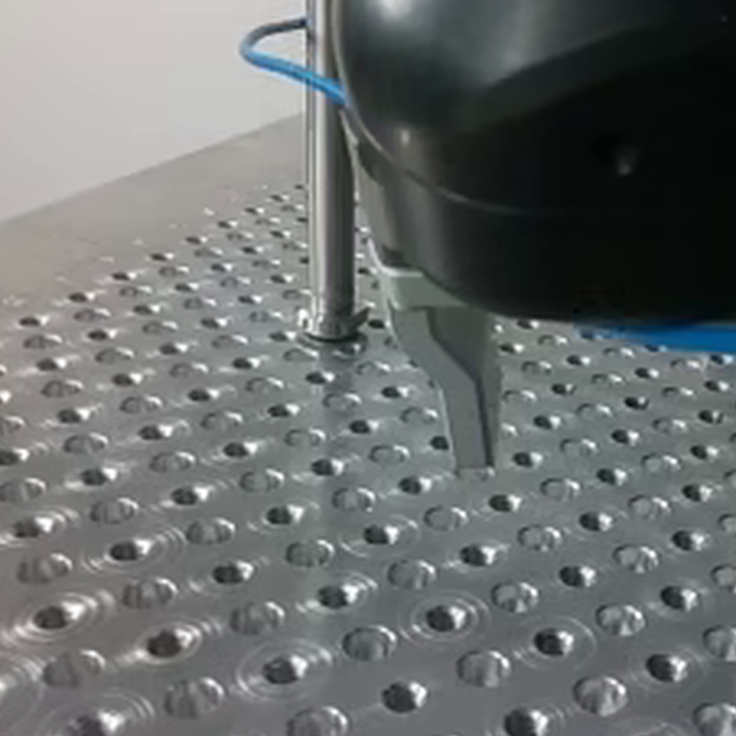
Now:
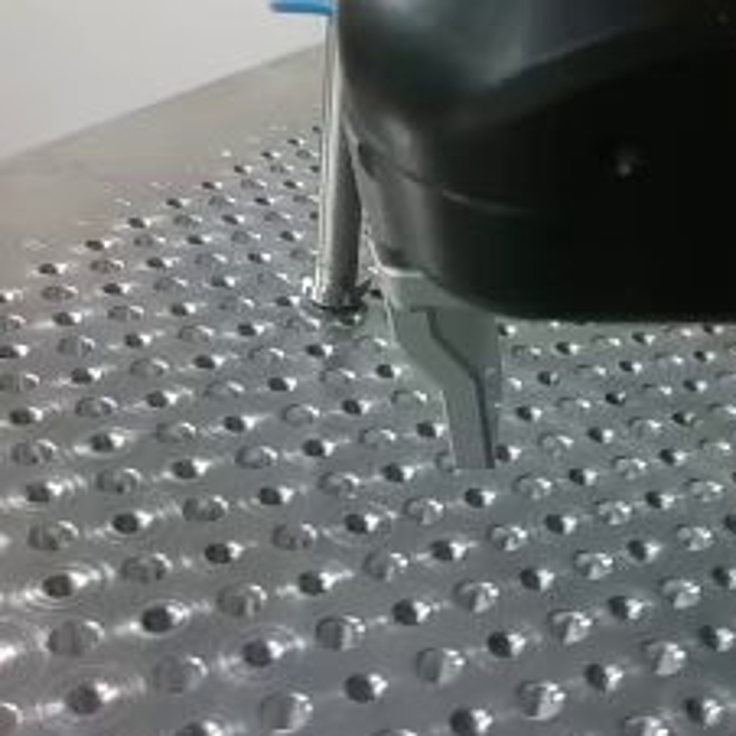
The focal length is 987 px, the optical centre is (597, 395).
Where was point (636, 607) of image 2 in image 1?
[691, 597]
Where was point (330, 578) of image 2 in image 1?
[353, 590]
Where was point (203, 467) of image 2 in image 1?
[205, 493]
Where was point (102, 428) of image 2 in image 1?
[93, 463]
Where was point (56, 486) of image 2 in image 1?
[46, 521]
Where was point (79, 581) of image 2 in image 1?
[75, 611]
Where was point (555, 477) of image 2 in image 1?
[583, 478]
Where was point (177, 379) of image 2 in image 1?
[171, 413]
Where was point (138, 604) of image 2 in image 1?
[142, 630]
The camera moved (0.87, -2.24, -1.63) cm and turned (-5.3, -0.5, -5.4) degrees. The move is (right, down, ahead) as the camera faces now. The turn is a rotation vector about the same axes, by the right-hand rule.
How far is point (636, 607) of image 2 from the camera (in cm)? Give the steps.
In image 1: (691, 597)
Lens distortion: small
Without the rotation = (691, 597) rotated by (5.3, 0.5, 5.4) degrees = (683, 512)
Shift in y = 512 - 607 = -95 px
Pixels from centre = 512 - 395 = 117 px
Depth = (focal length × move down - pixels from centre × move ahead) / shift = (987 × (-2.24) - 117 × (-1.63)) / (-95) = (-2210.88 - (-190.71)) / (-95) = -2020.17 / (-95) = 21.3 cm
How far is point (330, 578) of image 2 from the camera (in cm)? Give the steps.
In image 1: (353, 590)
Lens distortion: small
Without the rotation = (353, 590) rotated by (5.3, 0.5, 5.4) degrees = (352, 473)
Shift in y = 473 - 578 = -105 px
Pixels from centre = 473 - 395 = 78 px
Depth = (focal length × move down - pixels from centre × move ahead) / shift = (987 × (-2.24) - 78 × (-1.63)) / (-105) = (-2210.88 - (-127.14)) / (-105) = -2083.74 / (-105) = 19.8 cm
